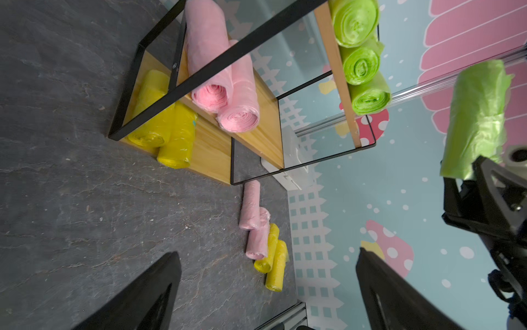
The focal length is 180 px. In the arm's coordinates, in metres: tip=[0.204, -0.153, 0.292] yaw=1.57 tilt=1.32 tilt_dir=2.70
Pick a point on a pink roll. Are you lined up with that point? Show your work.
Pink roll: pixel (207, 39)
Spot straight below the gripper: (62, 281)
Gap right in the image: about -0.039 m, after correcting for the viewing angle (in raw pixels, the point is right of the landing spot)
Gap up in the image: about 0.220 m
Image right, in the arm's axes = (cos(yaw), sin(yaw)) = (cos(1.57), sin(1.57)) = (0.001, 1.000)
Image up, in the arm's axes = (-sin(yaw), cos(yaw)) = (-1.000, 0.001)
Move = gap right * image right + gap up * image up = -0.039 * (0.001, 1.000) + 0.220 * (-1.000, 0.001) = (-0.220, -0.039) m
Target = tip + move = (0.204, -0.153) + (-0.220, -0.039) = (-0.016, -0.192) m
Distance to move = sqrt((-0.220)^2 + (-0.039)^2) = 0.223 m
Lined up (within 0.02 m)? 0.223 >= 0.02, so no
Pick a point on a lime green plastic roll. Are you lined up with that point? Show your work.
Lime green plastic roll: pixel (476, 131)
Spot straight below the gripper: (62, 281)
Gap right in the image: about 0.182 m
Gap up in the image: about 0.139 m
Image right, in the arm's axes = (cos(yaw), sin(yaw)) = (cos(1.57), sin(1.57)) = (0.001, 1.000)
Image up, in the arm's axes = (-sin(yaw), cos(yaw)) = (-1.000, 0.001)
Move = gap right * image right + gap up * image up = 0.182 * (0.001, 1.000) + 0.139 * (-1.000, 0.001) = (-0.139, 0.182) m
Target = tip + move = (0.204, -0.153) + (-0.139, 0.182) = (0.065, 0.029) m
Distance to move = sqrt((-0.139)^2 + 0.182^2) = 0.229 m
Lined up (within 0.02 m)? 0.229 >= 0.02, so no
